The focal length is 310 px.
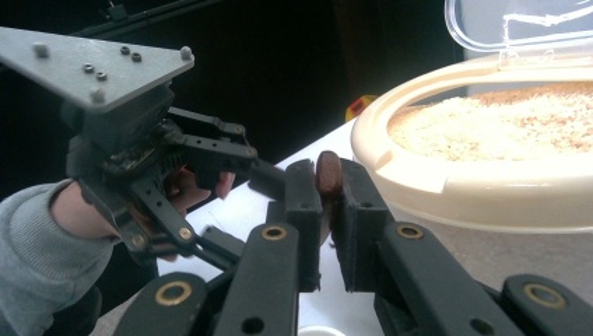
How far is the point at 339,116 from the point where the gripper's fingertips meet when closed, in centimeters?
149.2

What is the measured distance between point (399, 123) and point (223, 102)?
42.84 inches

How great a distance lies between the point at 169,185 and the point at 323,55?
4.370 feet

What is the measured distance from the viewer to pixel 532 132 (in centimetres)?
19.0

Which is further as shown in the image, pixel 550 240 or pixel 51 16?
pixel 51 16

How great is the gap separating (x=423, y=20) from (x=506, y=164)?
4.466 feet

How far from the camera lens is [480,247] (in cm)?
15.4

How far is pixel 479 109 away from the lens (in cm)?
22.6

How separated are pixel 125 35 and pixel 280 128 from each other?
68.9cm

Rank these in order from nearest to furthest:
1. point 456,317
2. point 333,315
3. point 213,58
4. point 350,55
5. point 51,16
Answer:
1. point 456,317
2. point 333,315
3. point 51,16
4. point 213,58
5. point 350,55

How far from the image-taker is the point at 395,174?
0.164 m

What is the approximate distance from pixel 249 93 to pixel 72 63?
1167 millimetres

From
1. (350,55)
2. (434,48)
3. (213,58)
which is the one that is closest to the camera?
(213,58)

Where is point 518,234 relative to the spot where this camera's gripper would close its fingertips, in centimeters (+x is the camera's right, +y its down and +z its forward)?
(9.4, 2.5, 2.8)

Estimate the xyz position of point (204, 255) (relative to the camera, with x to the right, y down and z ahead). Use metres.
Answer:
(-0.049, 0.048, 0.165)

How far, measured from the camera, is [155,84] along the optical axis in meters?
0.165

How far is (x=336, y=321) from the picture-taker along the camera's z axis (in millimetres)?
264

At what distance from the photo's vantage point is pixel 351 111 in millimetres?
1548

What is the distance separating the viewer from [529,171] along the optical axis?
12.4 cm

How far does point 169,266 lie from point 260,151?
999mm

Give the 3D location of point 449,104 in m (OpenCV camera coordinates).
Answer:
(0.125, -0.051, 0.246)

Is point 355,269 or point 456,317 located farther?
point 355,269

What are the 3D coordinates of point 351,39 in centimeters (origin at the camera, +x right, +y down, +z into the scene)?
(27.2, -62.1, 147.7)

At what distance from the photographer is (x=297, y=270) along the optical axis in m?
0.060

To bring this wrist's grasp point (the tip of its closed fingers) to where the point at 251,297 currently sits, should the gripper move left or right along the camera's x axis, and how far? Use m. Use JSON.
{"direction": "left", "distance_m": 0.017}

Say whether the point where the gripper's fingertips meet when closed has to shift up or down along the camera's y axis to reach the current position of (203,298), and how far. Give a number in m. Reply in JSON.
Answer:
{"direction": "down", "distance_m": 0.017}

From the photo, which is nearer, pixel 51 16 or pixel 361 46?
pixel 51 16
